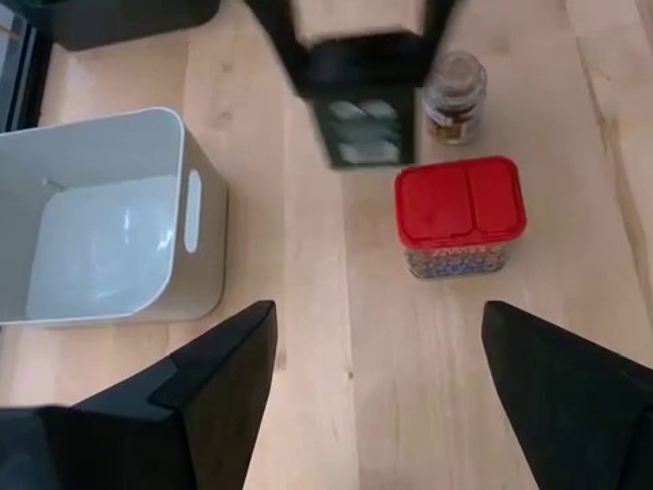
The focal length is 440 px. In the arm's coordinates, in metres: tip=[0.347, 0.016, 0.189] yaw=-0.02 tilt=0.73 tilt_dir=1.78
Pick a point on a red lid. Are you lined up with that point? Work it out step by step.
Red lid: at (459, 202)
Spot straight below the gripper: (416, 379)
Gap right in the picture: about 0.031 m
Gap up in the picture: about 0.084 m
Picture right, in the arm's axes = (cos(yaw), sin(yaw)) = (cos(-0.02), sin(-0.02)) = (1.000, -0.020)
Picture up, in the arm's axes = (-sin(yaw), cos(yaw)) = (0.020, 1.000)
Move = gap right * picture right + gap up * picture up = 0.031 * (1.000, -0.020) + 0.084 * (0.020, 1.000) = (0.033, 0.083) m
Target = tip + move = (0.347, 0.016) + (0.033, 0.083) = (0.380, 0.099) m
Distance to move = sqrt(0.033^2 + 0.083^2) = 0.089 m
Lined up (within 0.02 m)? 0.089 >= 0.02, so no
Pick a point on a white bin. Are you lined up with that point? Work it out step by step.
White bin: at (63, 223)
Spot straight below the gripper: (416, 379)
Gap right in the picture: about -0.295 m
Gap up in the picture: about 0.133 m
Picture right, in the arm's axes = (cos(yaw), sin(yaw)) = (cos(-0.02), sin(-0.02)) = (1.000, -0.020)
Picture up, in the arm's axes = (-sin(yaw), cos(yaw)) = (0.020, 1.000)
Move = gap right * picture right + gap up * picture up = -0.295 * (1.000, -0.020) + 0.133 * (0.020, 1.000) = (-0.292, 0.139) m
Target = tip + move = (0.347, 0.016) + (-0.292, 0.139) = (0.055, 0.155) m
Distance to move = sqrt((-0.292)^2 + 0.139^2) = 0.323 m
Lined up (within 0.02 m)? 0.323 >= 0.02, so no
